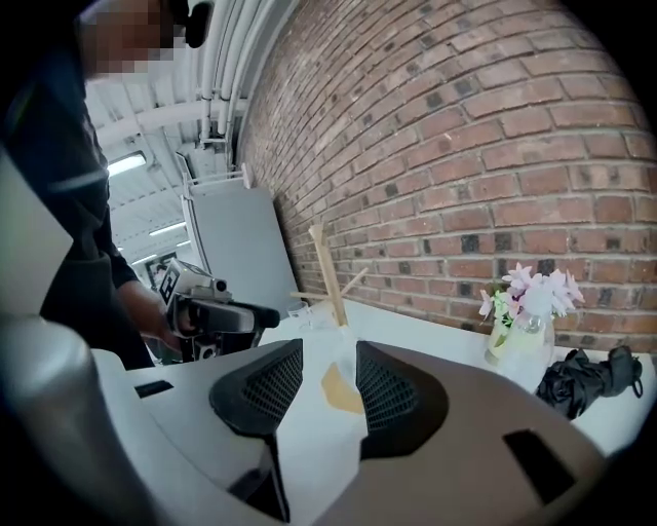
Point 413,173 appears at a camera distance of 0.340 metres.
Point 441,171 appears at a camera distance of 0.283 metres.
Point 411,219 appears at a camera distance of 0.392 metres.
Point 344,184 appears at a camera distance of 0.538 metres.
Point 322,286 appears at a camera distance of 0.917 metres.
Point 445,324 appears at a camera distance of 0.388 metres.
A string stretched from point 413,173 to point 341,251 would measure 0.419 metres.
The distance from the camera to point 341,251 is 0.681 metres.
